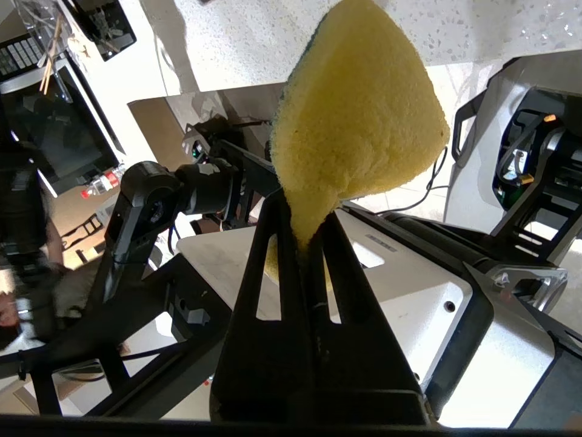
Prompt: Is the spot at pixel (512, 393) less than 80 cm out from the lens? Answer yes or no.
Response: Yes.

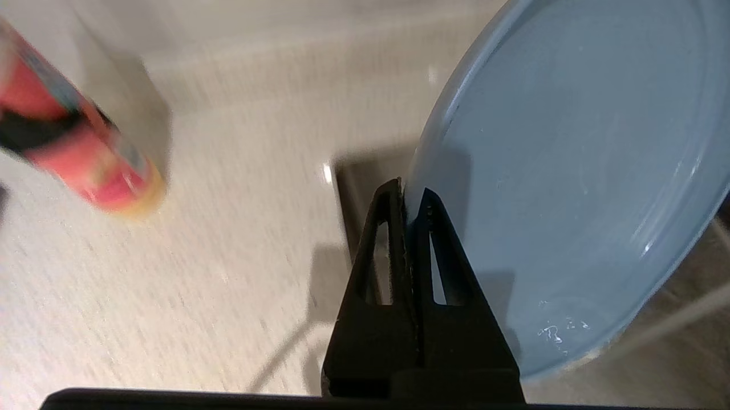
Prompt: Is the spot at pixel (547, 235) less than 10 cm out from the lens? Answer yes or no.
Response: No.

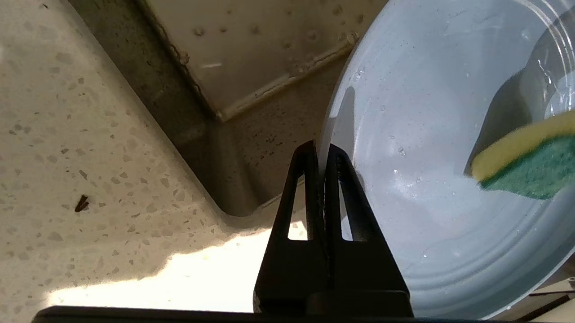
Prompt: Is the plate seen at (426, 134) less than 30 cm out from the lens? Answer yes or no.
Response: Yes.

